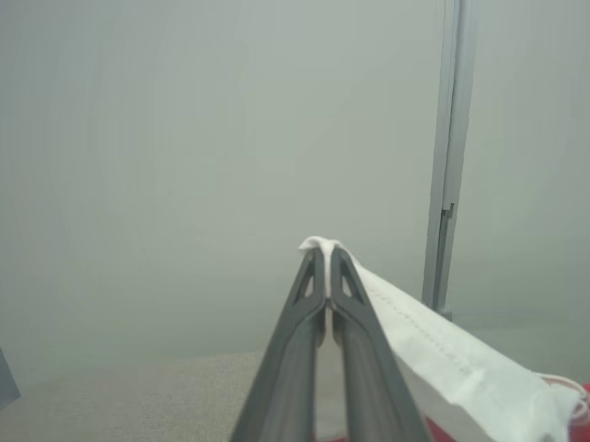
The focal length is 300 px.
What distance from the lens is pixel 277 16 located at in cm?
54.9

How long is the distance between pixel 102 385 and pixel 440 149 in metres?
0.674

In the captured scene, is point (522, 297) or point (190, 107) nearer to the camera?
point (190, 107)

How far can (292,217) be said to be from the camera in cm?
62.8

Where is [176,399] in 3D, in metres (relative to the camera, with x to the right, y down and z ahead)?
(-0.126, 0.191, 0.328)

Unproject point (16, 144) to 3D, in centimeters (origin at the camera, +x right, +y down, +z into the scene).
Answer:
(-49.6, -13.6, 58.7)

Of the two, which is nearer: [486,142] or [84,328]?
[486,142]

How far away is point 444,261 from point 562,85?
1.494ft

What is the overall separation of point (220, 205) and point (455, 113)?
0.515 meters

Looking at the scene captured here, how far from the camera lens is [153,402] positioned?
0.327m

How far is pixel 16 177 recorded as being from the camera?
601 mm

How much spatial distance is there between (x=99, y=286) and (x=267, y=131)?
18.22 inches

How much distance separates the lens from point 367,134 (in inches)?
23.45

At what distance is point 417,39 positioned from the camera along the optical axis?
1.831 ft

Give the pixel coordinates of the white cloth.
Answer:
(464, 362)

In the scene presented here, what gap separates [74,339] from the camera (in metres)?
0.678

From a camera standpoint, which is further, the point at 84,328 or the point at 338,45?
the point at 84,328

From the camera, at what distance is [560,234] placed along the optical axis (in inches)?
25.48
